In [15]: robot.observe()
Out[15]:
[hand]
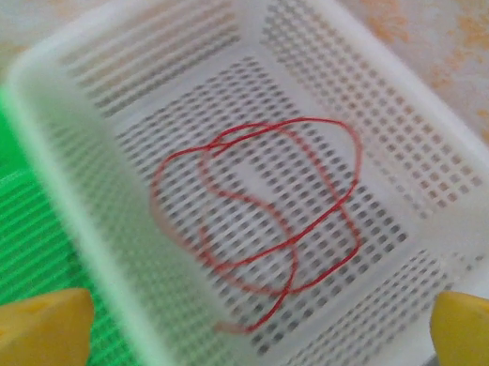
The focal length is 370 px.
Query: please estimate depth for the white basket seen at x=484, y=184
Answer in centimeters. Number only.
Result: 25.0
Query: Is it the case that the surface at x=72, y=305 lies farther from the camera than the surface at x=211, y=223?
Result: No.
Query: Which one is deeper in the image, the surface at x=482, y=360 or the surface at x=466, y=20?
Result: surface at x=466, y=20
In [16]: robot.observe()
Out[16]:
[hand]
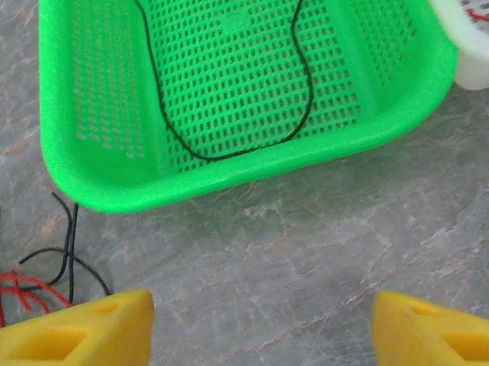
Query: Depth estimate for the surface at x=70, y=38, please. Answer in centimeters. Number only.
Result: 28.3
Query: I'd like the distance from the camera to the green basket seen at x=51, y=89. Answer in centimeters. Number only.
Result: 25.7
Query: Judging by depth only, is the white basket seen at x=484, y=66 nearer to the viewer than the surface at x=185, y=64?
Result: Yes.
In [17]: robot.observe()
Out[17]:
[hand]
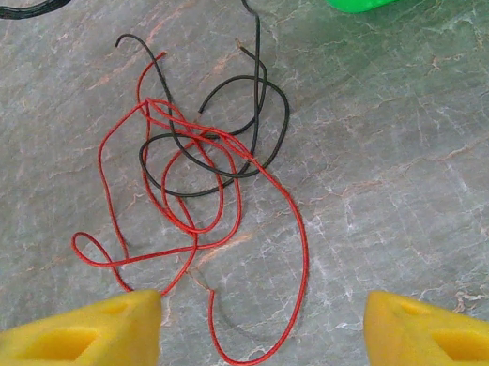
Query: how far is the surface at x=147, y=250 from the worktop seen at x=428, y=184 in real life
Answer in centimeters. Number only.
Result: 24.7
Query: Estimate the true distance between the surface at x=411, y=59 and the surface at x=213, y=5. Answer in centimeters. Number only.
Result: 21.3
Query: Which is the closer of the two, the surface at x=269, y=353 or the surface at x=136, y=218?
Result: surface at x=269, y=353
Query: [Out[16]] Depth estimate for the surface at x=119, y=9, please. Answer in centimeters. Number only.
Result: 35.5
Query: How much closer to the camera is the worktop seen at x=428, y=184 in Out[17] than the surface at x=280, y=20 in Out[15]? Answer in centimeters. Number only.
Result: 11.3
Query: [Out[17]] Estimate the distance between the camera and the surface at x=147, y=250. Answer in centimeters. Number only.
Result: 34.7
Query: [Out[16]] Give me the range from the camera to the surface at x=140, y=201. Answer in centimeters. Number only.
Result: 21.7
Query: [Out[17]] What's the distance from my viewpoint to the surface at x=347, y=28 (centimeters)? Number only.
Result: 29.5
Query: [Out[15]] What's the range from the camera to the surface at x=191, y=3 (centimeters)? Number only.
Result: 33.9
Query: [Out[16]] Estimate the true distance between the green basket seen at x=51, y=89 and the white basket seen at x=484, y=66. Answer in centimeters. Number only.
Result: 27.1
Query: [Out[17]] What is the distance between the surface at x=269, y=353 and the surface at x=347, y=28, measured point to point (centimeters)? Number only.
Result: 25.8
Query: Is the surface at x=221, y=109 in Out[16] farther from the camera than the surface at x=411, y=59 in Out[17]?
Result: Yes.
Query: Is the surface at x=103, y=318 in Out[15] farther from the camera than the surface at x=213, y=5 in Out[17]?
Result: No.
